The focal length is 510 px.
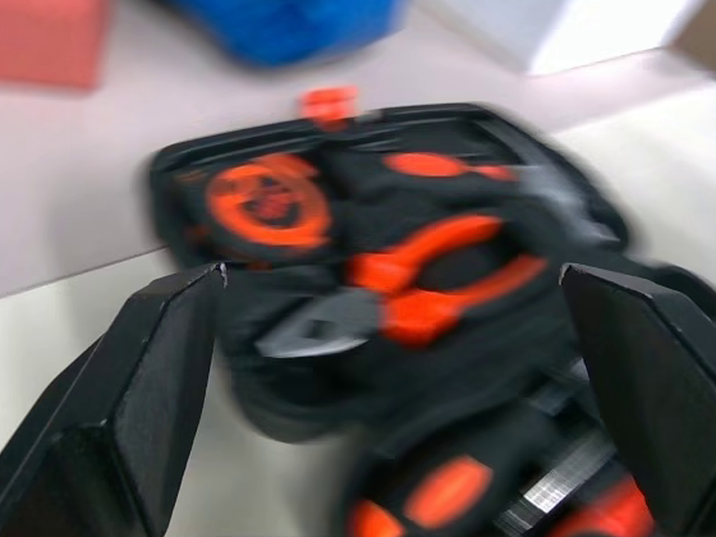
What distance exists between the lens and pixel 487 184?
0.255 meters

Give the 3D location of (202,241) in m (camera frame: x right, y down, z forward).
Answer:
(-0.057, -0.010, 0.183)

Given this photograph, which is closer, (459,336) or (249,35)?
(459,336)

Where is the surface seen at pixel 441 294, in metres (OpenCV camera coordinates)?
(0.033, 0.010, 0.199)

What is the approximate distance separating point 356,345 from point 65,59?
18.5cm

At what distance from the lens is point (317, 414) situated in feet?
0.511

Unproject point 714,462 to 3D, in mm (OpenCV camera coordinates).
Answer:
(45, 25, 64)

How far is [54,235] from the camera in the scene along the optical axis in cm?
18.5

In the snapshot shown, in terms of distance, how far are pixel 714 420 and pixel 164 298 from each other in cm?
7.7

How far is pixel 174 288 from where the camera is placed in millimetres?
81

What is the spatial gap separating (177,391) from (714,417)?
2.88 inches

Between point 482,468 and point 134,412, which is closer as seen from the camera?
point 134,412

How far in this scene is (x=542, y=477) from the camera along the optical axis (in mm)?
171

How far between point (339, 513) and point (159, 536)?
0.288 feet

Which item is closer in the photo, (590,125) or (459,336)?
(459,336)

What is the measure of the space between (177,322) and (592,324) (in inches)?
2.85

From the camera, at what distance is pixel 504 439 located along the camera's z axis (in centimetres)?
17.0

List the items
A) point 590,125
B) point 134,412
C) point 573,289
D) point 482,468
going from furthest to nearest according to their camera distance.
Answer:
point 590,125
point 482,468
point 573,289
point 134,412

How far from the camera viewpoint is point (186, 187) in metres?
0.191

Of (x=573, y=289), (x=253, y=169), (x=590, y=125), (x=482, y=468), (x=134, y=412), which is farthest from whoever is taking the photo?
(x=590, y=125)

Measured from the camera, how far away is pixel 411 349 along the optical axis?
0.179m

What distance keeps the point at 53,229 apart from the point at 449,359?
0.154 metres

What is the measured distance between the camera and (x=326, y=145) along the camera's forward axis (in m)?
0.237
